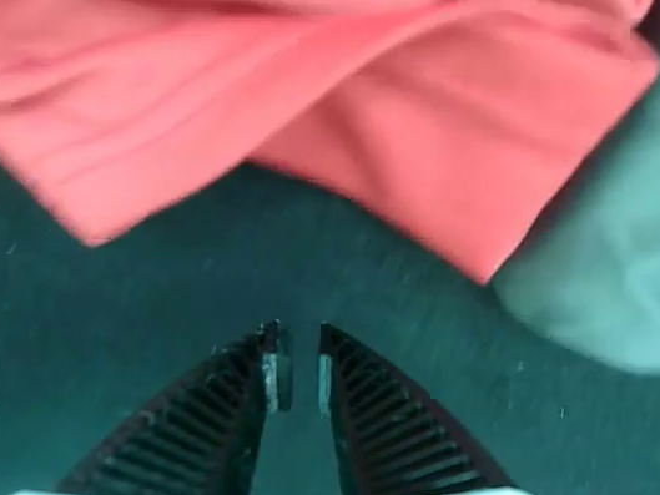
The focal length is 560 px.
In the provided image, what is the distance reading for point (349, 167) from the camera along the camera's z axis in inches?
5.06

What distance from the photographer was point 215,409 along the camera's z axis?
3.99 inches

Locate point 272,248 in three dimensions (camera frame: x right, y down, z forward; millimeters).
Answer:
(-15, 0, 148)

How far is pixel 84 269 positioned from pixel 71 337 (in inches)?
1.08

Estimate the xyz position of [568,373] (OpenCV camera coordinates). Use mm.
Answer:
(68, 36, 161)

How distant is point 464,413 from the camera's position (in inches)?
6.82

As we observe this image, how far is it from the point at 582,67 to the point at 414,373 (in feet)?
0.320

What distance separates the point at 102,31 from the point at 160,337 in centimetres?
8.8

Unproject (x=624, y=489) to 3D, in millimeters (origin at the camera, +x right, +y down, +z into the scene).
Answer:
(96, 79, 184)

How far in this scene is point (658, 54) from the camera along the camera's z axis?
95 millimetres

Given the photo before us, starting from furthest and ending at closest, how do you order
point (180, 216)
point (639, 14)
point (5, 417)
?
point (5, 417), point (180, 216), point (639, 14)

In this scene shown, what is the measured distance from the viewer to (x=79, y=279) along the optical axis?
0.160 metres

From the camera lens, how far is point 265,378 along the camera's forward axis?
12.0cm

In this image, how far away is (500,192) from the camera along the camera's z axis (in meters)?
0.116

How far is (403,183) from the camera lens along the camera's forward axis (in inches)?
4.84

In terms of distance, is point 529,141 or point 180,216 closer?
point 529,141

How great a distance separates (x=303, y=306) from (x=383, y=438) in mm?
66

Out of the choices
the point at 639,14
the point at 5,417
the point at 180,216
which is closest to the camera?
the point at 639,14

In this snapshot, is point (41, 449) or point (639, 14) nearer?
point (639, 14)

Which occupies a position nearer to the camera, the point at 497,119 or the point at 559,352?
the point at 497,119

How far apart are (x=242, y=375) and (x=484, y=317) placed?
0.073 m

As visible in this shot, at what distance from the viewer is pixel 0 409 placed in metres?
0.193

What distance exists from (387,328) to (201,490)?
0.084 m
